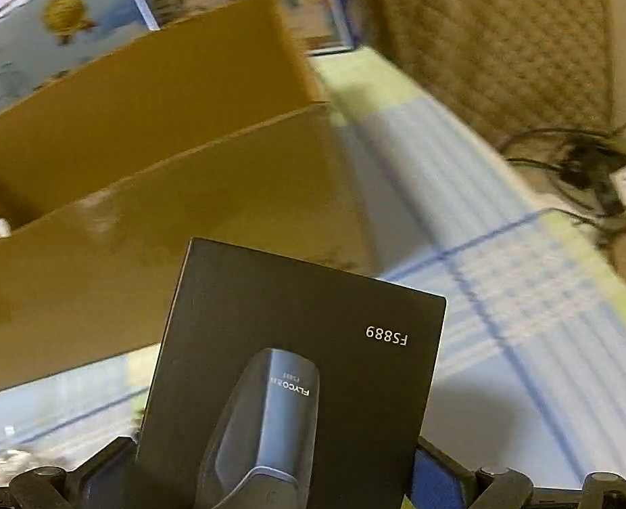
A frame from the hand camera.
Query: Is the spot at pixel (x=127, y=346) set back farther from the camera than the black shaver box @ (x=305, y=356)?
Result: yes
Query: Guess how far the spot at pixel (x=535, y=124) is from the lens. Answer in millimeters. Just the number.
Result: 770
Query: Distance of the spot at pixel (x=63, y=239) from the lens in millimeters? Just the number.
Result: 244
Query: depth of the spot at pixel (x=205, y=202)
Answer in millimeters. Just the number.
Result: 249
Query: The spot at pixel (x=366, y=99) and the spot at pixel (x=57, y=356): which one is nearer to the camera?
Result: spot at pixel (x=57, y=356)
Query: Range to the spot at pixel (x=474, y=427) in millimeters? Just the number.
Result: 237
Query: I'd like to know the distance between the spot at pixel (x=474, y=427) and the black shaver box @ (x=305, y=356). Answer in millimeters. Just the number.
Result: 161
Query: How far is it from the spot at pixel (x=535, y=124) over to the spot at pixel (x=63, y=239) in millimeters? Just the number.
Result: 757
